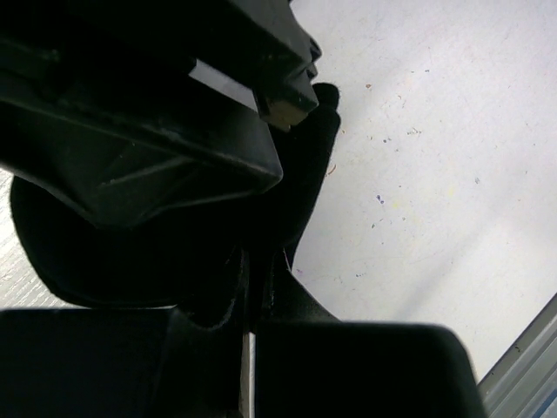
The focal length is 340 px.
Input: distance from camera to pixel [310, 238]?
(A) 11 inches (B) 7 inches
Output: B
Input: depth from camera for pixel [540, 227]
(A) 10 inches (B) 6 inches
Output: A
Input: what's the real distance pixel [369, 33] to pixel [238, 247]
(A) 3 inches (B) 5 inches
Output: B
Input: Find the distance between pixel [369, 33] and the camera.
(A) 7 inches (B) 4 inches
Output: A
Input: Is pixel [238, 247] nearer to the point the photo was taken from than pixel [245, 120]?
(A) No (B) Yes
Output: A
